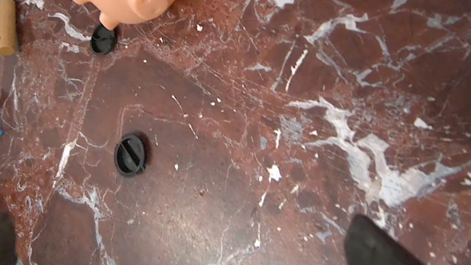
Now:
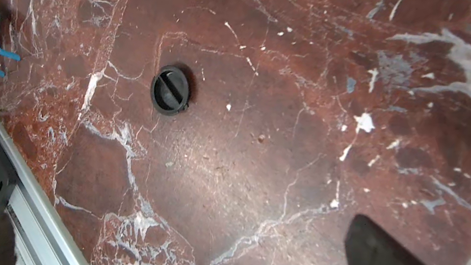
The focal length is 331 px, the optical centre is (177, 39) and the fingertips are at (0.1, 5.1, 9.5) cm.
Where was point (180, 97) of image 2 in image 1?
[138, 160]
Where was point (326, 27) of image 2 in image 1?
[244, 97]
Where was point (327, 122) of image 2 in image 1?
[248, 174]
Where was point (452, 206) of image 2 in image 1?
[336, 236]
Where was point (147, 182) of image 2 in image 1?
[112, 240]
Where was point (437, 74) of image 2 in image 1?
[319, 132]
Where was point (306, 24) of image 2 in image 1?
[230, 95]
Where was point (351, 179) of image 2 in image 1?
[268, 221]
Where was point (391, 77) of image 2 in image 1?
[289, 135]
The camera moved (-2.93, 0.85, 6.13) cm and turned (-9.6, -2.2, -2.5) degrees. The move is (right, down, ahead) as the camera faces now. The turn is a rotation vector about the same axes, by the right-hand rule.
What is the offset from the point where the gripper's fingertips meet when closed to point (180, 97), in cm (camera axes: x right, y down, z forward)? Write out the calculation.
Match in image 1: (138, 160)
Lens distortion: small
Corrected for the turn = (138, 160) rotated by (9.6, 2.2, 2.5) degrees = (148, 98)
Shift in x = 148 - 180 = -32 px
Pixels from centre = 148 - 177 = -29 px
Depth = (focal length · move right - pixels from centre · move ahead) / shift = (331 · (-2.93) - (-29) · 6.13) / (-32) = (-969.83 - (-177.77)) / (-32) = -792.06 / (-32) = 24.8 cm
Right of the camera ≈ 0.2 cm
Down from the camera ≈ 4.1 cm
From the fingertips = (right, down, depth) - fingertips = (0.2, 4.1, 24.8) - (0.1, 5.1, 9.5) = (0.1, -1.0, 15.3) cm
Between the fingers? no
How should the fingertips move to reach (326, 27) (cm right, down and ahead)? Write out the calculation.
Match in image 1: (244, 97)
Lens distortion: small
Corrected for the turn = (244, 97) rotated by (9.6, 2.2, 2.5) degrees = (255, 44)
Shift in x = 255 - 326 = -71 px
Pixels from centre = 255 - 177 = 78 px
Depth = (focal length · move right - pixels from centre · move ahead) / shift = (331 · (-2.93) - 78 · 6.13) / (-71) = (-969.83 - 478.14) / (-71) = -1447.97 / (-71) = 20.4 cm
Right of the camera = (x - centre x) · depth / focal length = (326 - 177) · 20.4 / 331 = 9.2 cm
Down from the camera = (y - centre y) · depth / focal length = (27 - 39) · 20.4 / 331 = -0.7 cm
From the fingertips = (right, down, depth) - fingertips = (9.2, -0.7, 20.4) - (0.1, 5.1, 9.5) = (9.1, -5.8, 10.9) cm
Between the fingers? no
